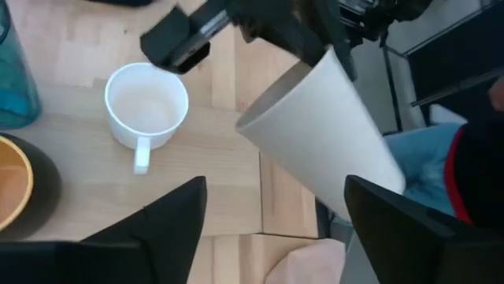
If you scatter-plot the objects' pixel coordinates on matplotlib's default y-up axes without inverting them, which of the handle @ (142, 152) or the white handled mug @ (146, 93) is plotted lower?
the white handled mug
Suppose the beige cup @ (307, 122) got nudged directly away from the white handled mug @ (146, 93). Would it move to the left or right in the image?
right
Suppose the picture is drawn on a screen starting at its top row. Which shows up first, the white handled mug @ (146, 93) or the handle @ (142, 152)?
the white handled mug
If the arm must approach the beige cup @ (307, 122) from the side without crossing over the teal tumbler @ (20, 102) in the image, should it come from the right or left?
right
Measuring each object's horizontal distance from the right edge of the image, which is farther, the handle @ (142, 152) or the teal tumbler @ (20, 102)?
the teal tumbler
